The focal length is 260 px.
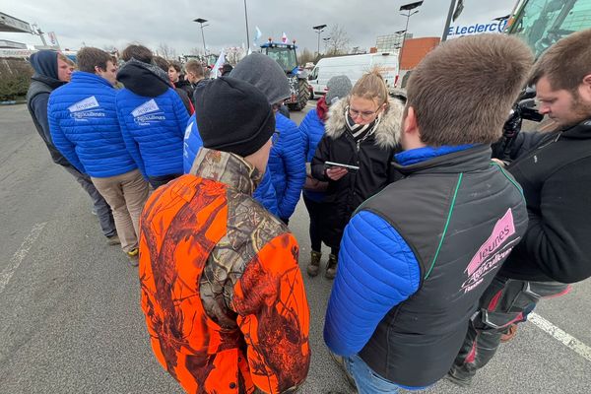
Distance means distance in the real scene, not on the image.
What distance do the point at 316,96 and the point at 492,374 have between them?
18.3 m

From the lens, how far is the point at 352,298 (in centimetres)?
103

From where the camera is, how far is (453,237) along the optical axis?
825 millimetres

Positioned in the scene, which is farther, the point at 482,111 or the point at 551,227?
the point at 551,227

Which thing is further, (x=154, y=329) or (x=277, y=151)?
(x=277, y=151)

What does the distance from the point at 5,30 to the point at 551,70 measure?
134 feet

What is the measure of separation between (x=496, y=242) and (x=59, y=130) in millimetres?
3429

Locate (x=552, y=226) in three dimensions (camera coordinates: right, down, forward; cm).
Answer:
(107, 12, 108)

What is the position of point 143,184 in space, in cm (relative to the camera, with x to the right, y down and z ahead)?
(-171, -14, 291)

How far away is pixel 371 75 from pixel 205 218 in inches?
70.3

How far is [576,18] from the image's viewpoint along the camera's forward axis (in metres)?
2.91

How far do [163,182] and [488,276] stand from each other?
2.88 m

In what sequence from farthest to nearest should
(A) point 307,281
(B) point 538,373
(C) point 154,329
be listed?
(A) point 307,281 → (B) point 538,373 → (C) point 154,329

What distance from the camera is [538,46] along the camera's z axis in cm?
329

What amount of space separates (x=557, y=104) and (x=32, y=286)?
174 inches

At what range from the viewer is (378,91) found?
1932mm

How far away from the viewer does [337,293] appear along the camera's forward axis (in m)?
1.12

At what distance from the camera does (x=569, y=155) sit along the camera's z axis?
3.55ft

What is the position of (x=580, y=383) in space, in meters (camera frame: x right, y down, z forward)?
(1.98, 1.30, 1.80)

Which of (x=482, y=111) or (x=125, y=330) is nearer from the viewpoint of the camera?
(x=482, y=111)

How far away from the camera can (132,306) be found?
245 centimetres

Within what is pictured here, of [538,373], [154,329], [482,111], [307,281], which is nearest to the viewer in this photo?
[482,111]

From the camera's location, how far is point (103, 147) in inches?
98.9
